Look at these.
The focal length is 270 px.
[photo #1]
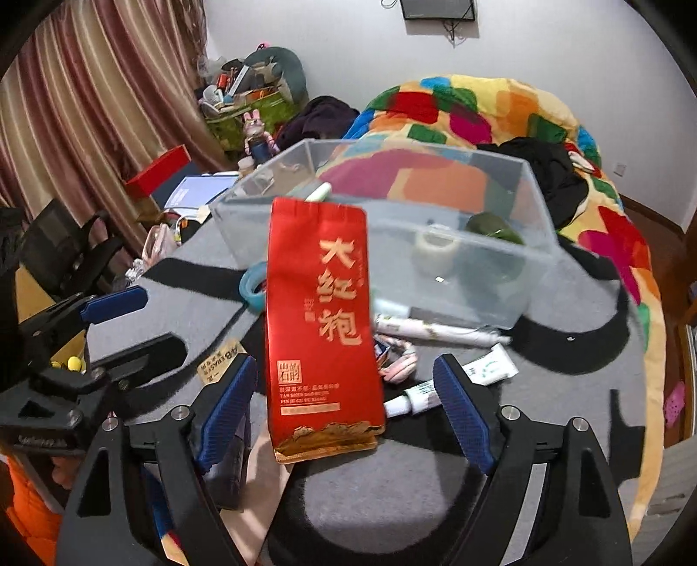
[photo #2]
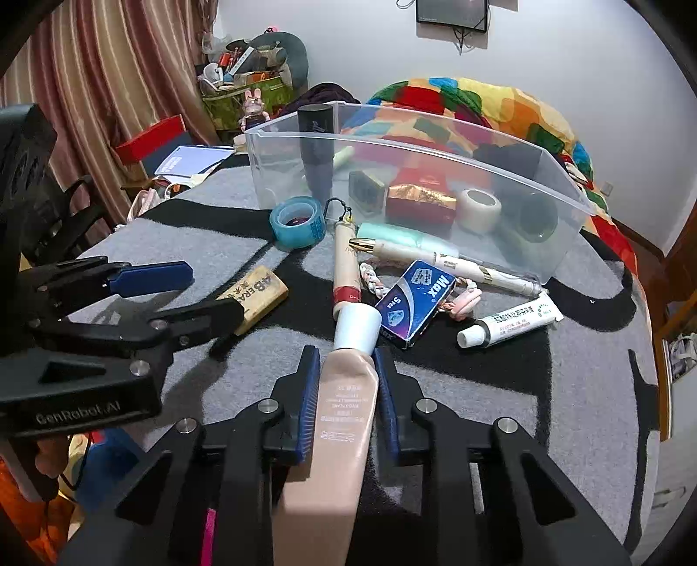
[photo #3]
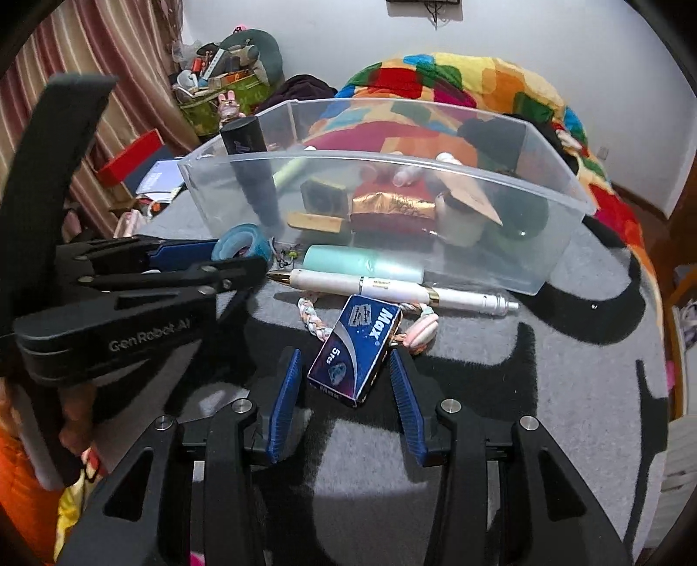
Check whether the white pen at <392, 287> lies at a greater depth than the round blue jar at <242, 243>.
Nope
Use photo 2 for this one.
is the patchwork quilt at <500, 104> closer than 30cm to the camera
Nope
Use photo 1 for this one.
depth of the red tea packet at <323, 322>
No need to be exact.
13cm
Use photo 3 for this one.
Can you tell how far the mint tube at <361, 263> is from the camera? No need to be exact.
15cm
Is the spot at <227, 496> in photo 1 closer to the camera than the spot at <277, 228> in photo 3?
Yep
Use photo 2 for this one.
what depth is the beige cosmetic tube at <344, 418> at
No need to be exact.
9cm
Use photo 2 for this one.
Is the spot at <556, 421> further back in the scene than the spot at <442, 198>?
Nope
